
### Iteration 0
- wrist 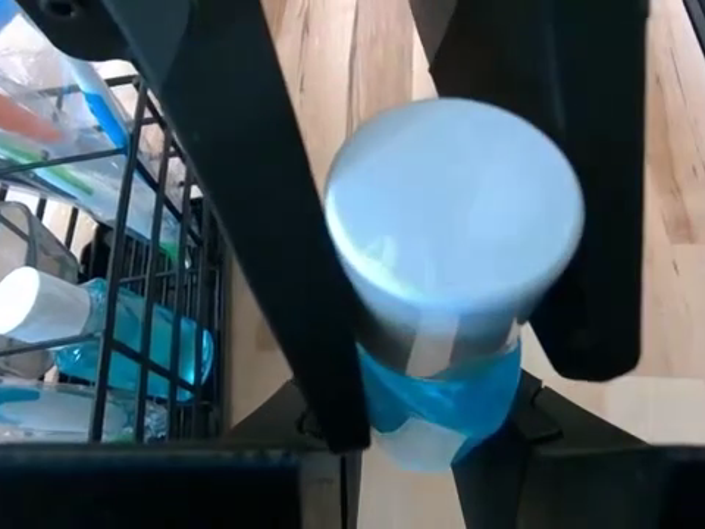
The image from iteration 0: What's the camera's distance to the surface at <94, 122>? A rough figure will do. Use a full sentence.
The surface at <94, 122> has a depth from the camera of 7 inches.

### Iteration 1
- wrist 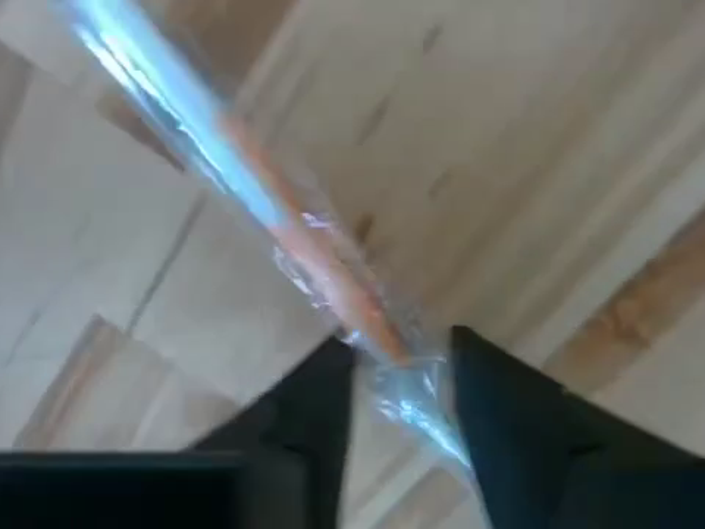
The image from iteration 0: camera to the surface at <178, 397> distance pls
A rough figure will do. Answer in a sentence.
The camera's distance to the surface at <178, 397> comes out to 8 inches.
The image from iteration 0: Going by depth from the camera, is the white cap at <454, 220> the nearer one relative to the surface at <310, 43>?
yes
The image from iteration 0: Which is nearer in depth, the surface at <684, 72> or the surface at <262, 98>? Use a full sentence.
Between the surface at <684, 72> and the surface at <262, 98>, the one more in the foreground is the surface at <262, 98>.
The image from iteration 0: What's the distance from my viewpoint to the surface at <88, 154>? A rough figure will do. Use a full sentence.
The surface at <88, 154> lies at roughly 7 inches from the camera.
